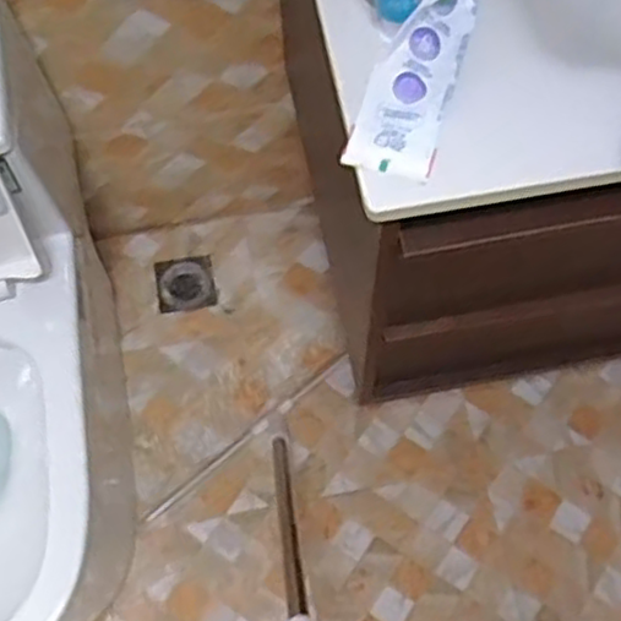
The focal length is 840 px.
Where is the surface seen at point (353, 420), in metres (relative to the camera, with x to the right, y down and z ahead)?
(0.068, 0.175, 1.320)

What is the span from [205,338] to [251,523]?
1.055 feet

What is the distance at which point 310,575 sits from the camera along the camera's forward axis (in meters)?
1.244

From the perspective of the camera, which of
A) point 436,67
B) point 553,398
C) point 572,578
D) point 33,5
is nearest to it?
point 436,67

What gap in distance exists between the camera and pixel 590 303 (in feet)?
2.962

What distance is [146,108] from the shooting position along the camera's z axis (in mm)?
1208

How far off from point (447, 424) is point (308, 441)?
22.4 cm

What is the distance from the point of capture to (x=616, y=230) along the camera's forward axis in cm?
83.3

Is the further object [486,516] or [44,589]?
[486,516]

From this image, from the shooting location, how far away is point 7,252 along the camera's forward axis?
94.5 cm

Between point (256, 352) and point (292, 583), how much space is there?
23.20 inches

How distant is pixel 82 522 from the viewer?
0.927 m

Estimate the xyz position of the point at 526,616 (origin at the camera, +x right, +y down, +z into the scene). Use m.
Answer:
(0.317, 0.450, 1.198)

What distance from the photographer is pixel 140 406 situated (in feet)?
4.462

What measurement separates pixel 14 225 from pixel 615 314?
65.1 centimetres

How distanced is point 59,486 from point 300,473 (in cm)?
45.7

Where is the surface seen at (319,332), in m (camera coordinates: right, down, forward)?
(0.014, 0.037, 1.379)

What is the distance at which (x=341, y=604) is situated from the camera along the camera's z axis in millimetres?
1223

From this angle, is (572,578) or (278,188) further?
(278,188)

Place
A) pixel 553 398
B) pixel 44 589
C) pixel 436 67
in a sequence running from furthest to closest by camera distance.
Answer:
pixel 553 398, pixel 44 589, pixel 436 67

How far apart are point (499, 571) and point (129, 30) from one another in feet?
2.952

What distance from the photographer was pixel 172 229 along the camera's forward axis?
1.475 metres

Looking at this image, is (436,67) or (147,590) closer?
(436,67)
